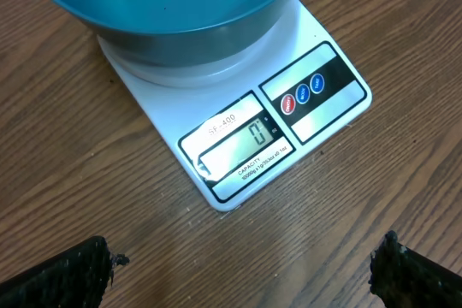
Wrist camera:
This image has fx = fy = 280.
How far is the display @ (x=249, y=139) from my fingertips in mm? Digits only.

117

How far is the scale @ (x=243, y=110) from my fingertips in mm? Digits only.

128

